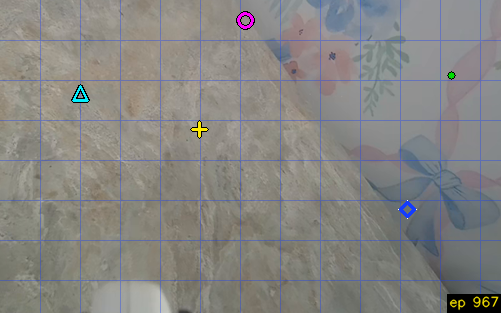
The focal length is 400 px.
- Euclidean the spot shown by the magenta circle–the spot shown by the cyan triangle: 42.0 cm
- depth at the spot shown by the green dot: 66.7 cm
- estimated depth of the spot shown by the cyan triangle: 35.5 cm
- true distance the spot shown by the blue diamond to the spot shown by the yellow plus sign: 41.9 cm
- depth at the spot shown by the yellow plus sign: 46.2 cm
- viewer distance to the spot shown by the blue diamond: 74.4 cm
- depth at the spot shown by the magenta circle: 70.8 cm
